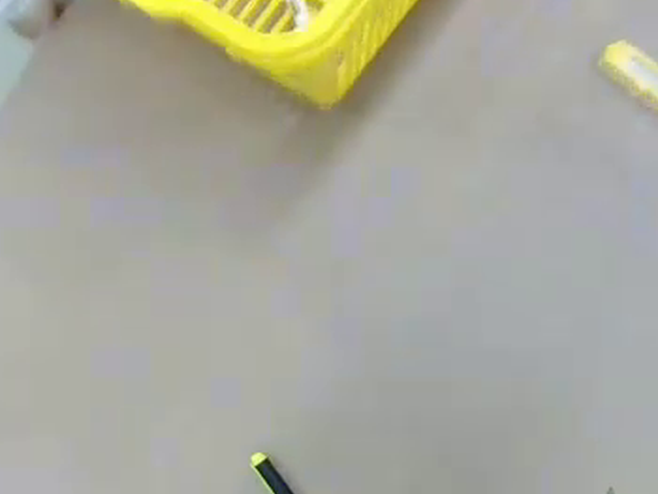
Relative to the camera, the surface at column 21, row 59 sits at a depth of 1512 mm.
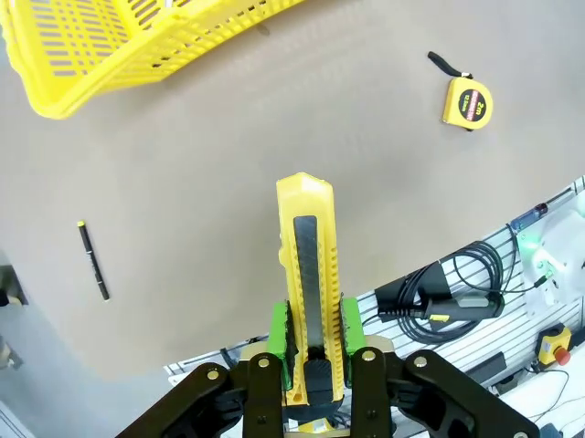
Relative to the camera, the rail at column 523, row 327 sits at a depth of 605 mm.
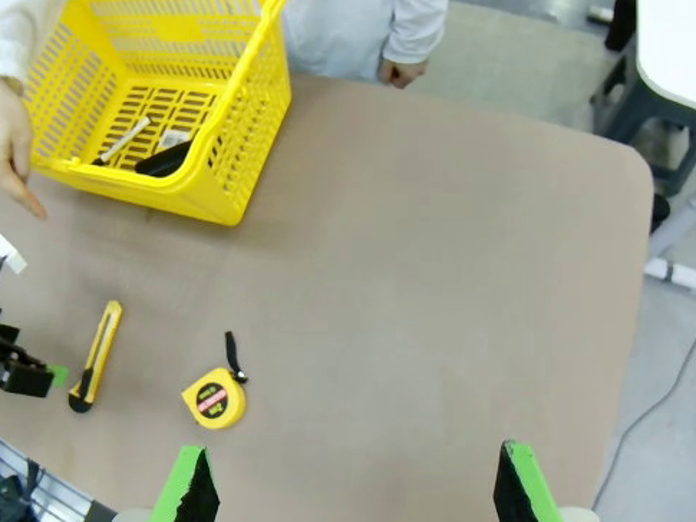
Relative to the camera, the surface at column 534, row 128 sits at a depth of 585 mm.
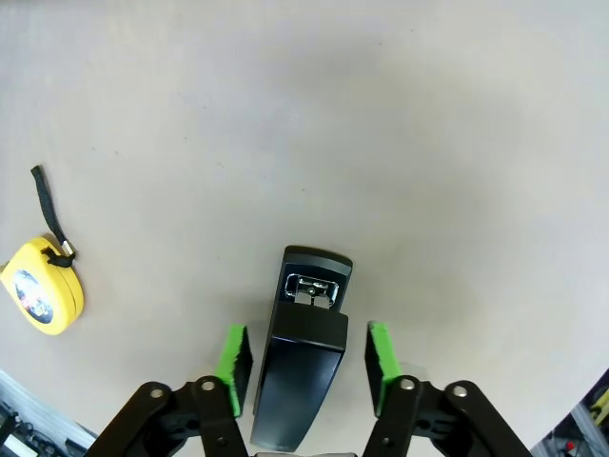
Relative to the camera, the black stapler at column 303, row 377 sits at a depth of 126 mm.
